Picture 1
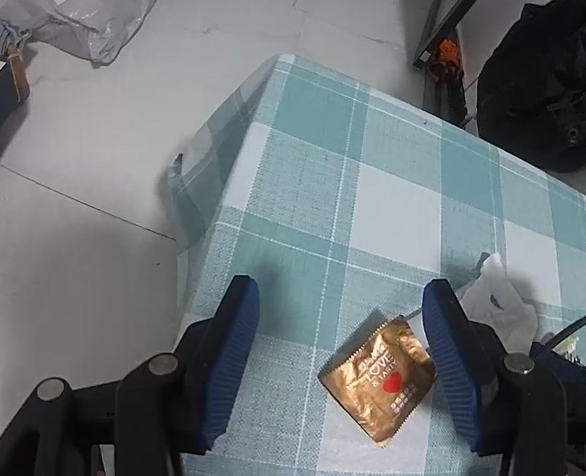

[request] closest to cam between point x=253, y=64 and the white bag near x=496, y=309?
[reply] white bag near x=496, y=309
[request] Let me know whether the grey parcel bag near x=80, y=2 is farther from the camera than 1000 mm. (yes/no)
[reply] no
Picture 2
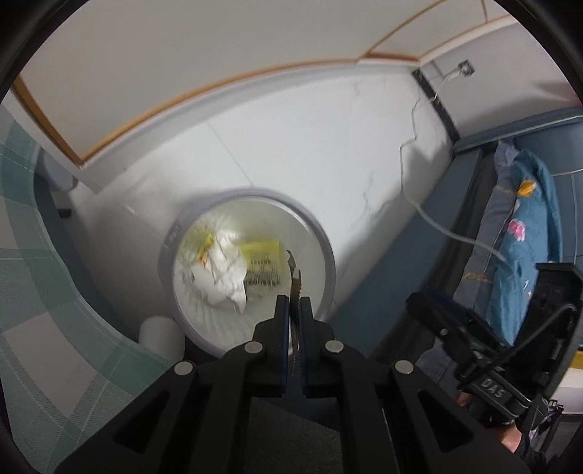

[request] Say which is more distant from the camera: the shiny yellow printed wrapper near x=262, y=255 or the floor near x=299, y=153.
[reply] floor
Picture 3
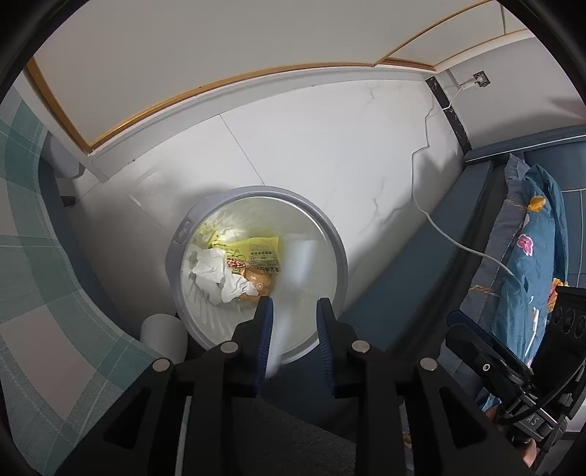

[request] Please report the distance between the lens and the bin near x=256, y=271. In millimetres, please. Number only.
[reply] 429
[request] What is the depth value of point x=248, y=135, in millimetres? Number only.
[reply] 467
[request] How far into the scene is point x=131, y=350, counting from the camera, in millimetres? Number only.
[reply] 179
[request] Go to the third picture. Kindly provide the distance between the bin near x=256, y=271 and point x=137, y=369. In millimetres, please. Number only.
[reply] 291
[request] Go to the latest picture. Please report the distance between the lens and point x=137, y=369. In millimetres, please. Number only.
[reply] 162
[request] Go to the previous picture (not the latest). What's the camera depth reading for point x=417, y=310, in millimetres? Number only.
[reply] 142
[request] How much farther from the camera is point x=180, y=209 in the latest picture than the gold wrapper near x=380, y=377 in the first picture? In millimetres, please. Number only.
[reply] 190
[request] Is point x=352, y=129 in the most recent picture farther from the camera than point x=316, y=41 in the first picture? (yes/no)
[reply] no
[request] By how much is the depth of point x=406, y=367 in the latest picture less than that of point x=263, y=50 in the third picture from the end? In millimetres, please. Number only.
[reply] 825
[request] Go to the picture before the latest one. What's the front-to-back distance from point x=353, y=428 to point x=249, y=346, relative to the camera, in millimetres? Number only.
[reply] 37
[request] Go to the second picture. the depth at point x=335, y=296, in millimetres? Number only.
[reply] 570
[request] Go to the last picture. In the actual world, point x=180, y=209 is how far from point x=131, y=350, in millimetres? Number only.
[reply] 300
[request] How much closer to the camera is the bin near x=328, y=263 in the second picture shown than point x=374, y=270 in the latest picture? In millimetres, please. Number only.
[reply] 326
